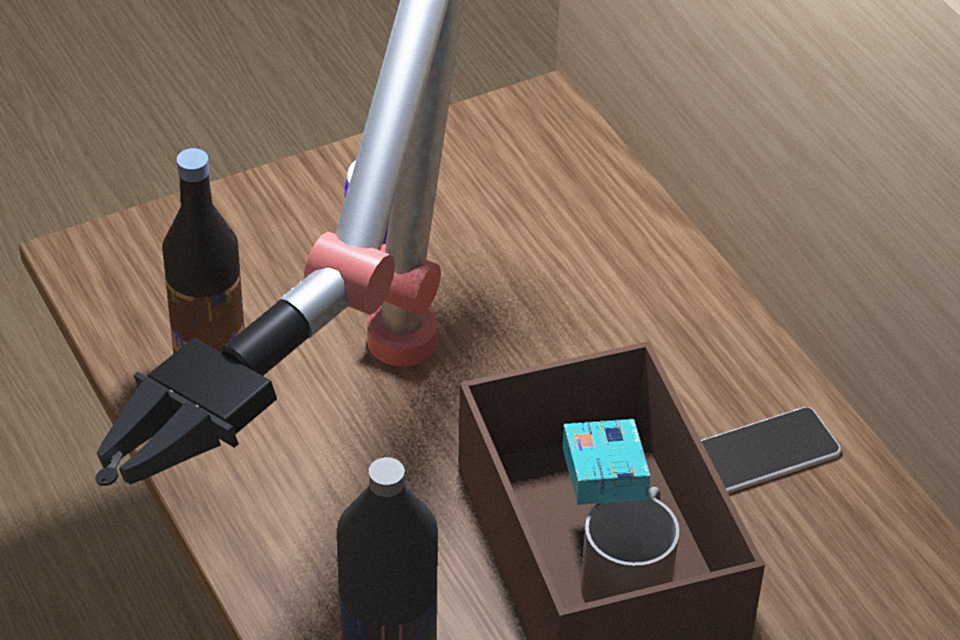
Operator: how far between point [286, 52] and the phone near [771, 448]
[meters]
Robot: about 1.66 m
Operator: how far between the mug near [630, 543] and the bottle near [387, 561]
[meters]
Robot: about 0.38 m
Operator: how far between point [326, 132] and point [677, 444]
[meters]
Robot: about 1.51 m
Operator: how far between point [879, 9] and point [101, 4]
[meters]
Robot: about 2.03 m
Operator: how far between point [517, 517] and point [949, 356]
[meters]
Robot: about 0.45 m
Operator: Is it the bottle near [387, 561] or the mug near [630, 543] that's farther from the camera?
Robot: the mug
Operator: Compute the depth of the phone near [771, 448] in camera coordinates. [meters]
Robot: about 2.36 m
